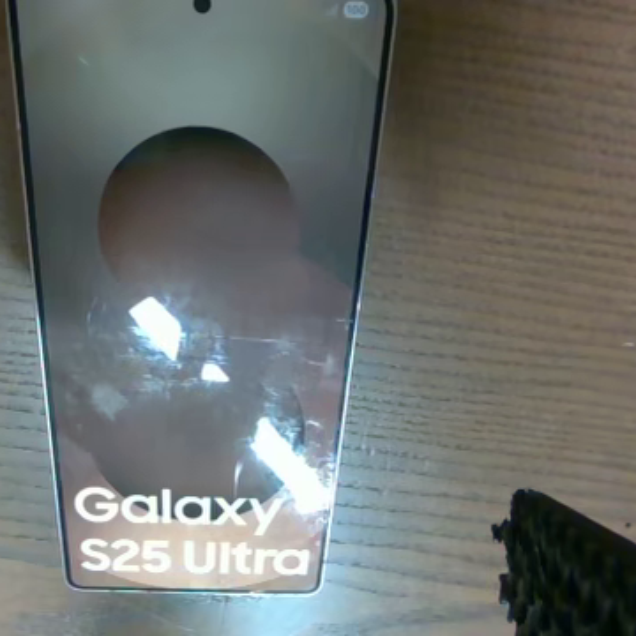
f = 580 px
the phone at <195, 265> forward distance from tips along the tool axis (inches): 2.0
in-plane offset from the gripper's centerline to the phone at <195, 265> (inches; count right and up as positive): -0.3, 1.0
